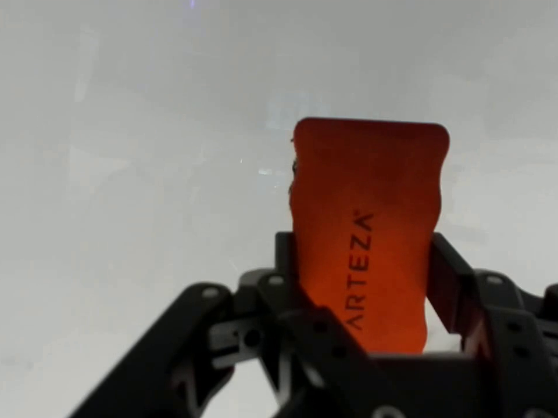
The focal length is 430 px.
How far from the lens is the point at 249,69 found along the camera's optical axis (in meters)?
0.28

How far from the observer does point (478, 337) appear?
0.10 m

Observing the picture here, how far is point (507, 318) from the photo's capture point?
9.9cm

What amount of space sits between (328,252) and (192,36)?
189 mm

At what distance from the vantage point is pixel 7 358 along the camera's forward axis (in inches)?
11.79

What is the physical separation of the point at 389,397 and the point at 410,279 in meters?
0.09

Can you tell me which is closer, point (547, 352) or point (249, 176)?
point (547, 352)

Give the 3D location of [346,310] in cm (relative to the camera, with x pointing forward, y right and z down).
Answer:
(15.6, 2.5, 3.7)

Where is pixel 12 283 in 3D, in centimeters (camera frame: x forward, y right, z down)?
(28.6, -17.9, 5.0)

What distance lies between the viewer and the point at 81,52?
267mm

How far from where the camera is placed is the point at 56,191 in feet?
0.90

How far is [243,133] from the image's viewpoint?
0.946 feet

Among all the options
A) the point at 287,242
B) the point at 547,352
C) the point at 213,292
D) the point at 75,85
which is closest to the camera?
the point at 547,352

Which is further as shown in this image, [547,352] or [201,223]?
[201,223]

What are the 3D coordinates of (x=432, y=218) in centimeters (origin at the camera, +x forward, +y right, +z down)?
(15.2, 5.5, 0.3)

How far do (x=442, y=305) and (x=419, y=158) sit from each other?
0.166 ft

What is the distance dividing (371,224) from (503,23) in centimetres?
21.9

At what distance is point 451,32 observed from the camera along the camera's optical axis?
0.28m

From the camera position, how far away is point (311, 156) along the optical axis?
0.15 meters

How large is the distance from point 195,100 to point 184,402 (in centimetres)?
22.2

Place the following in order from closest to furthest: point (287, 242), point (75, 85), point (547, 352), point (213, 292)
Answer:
point (547, 352), point (213, 292), point (287, 242), point (75, 85)

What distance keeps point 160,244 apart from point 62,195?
6.9 cm

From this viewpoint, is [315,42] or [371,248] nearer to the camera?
[371,248]
